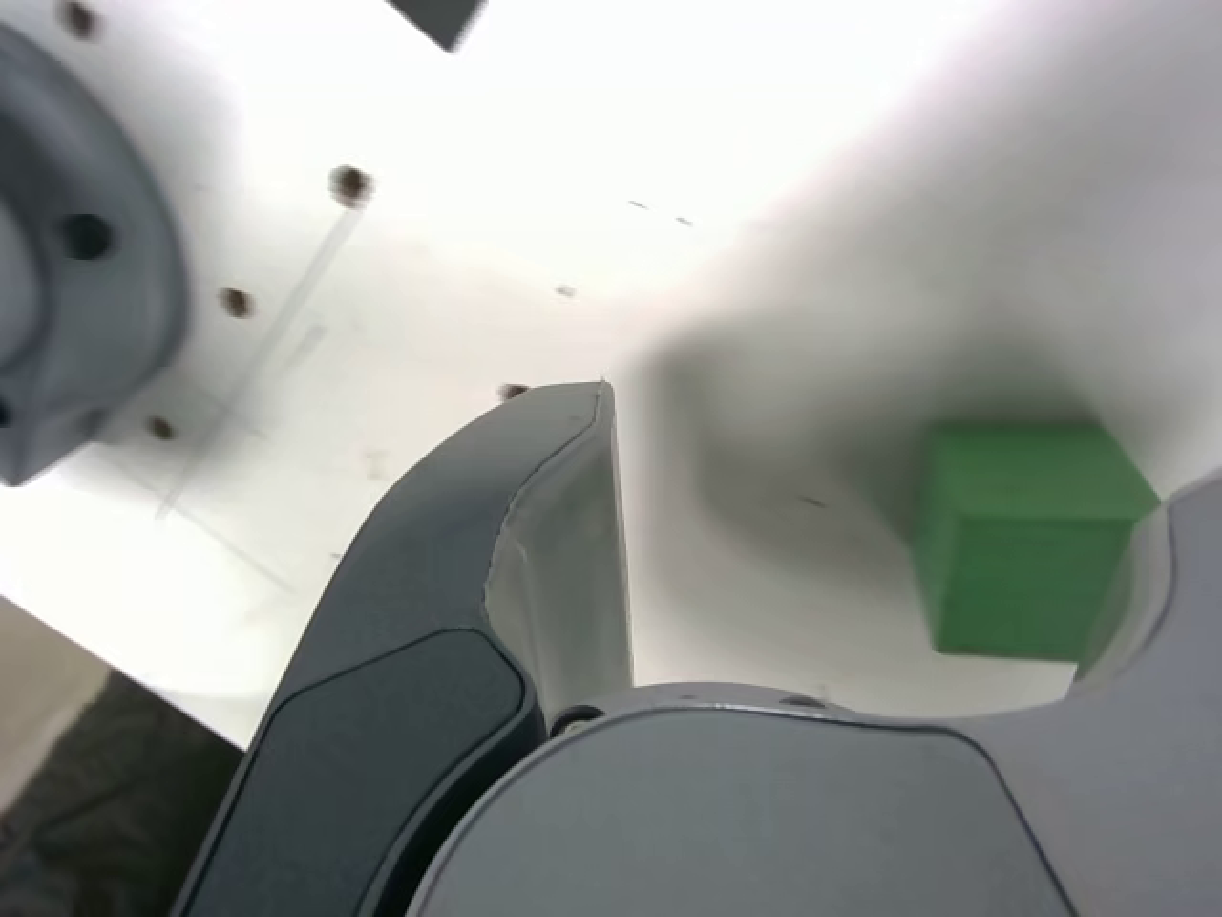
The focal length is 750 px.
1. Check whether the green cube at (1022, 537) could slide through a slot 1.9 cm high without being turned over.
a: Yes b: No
b
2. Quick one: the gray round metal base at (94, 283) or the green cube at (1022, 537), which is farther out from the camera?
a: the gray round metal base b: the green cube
a
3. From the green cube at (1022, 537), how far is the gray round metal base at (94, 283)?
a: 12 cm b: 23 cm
b
